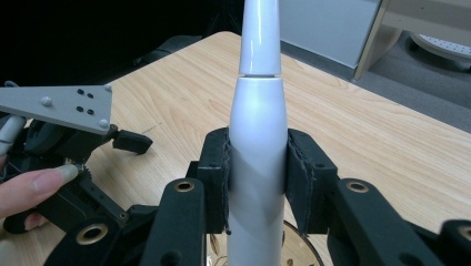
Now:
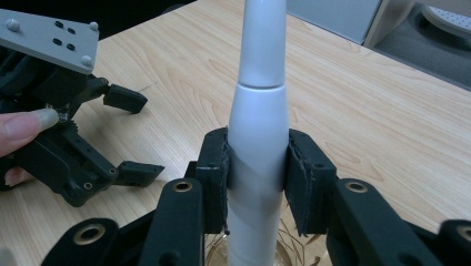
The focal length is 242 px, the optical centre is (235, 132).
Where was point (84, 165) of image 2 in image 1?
[98, 211]
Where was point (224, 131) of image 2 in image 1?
on the gripper
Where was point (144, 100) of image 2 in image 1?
[150, 142]
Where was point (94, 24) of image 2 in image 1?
[109, 86]
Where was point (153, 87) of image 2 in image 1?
[158, 127]
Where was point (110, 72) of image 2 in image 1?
[117, 114]
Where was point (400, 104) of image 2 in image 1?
[386, 139]
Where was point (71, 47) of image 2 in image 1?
[91, 111]
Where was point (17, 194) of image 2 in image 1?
[32, 236]
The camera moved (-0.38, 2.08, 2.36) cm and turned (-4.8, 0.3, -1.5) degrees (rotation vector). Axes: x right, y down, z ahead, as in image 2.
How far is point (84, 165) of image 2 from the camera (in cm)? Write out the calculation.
Match in image 1: (98, 211)
Lens distortion: small
With the camera's turn undone = (98, 211) rotated by (4.8, -0.3, 1.5) degrees = (98, 186)
Shift in y = 186 - 165 = 21 px
Pixels from centre = 186 - 132 = 54 px
Depth = (focal length * move down - pixels from centre * move ahead) / shift = (242 * 2.08 - 54 * 2.36) / 21 = (503.36 - 127.44) / 21 = 375.92 / 21 = 17.9 cm
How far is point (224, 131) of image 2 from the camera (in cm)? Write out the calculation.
Match in image 1: it moves with the camera, so can't triangulate
Estimated depth ~ 10.4 cm
